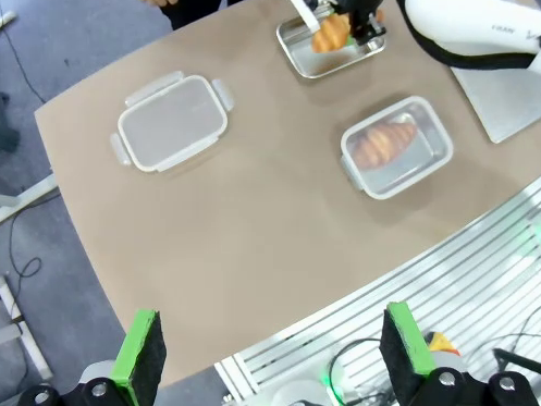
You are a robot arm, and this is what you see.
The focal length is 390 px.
<question>Pixel 279,318 is how far from the camera? Tell me briefly.</question>
<answer>The camera is separated from pixel 279,318 by 67.6 centimeters.</answer>
<question>Which one's further back, pixel 465,82 or pixel 83,315? Tell me briefly.</question>
<answer>From the camera's viewpoint, the farther of pixel 465,82 and pixel 83,315 is pixel 83,315.</answer>
<question>What's nearer the camera in this picture, pixel 124,51 or pixel 175,127? Tell me briefly.</question>
<answer>Of pixel 124,51 and pixel 175,127, nearest the camera position is pixel 175,127.</answer>
<question>Which is at less depth: pixel 7,3 or pixel 250,312? Tell me briefly.</question>
<answer>Of pixel 7,3 and pixel 250,312, the shallower in depth is pixel 250,312.</answer>
